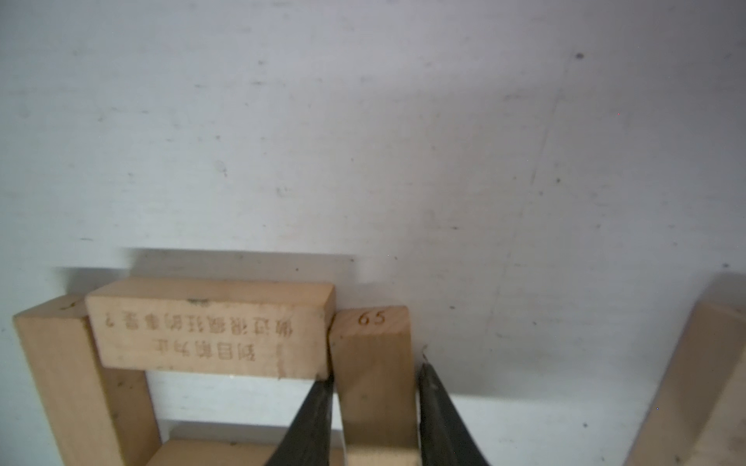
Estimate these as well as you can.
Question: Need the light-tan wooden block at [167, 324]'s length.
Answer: Looks like 72 mm.

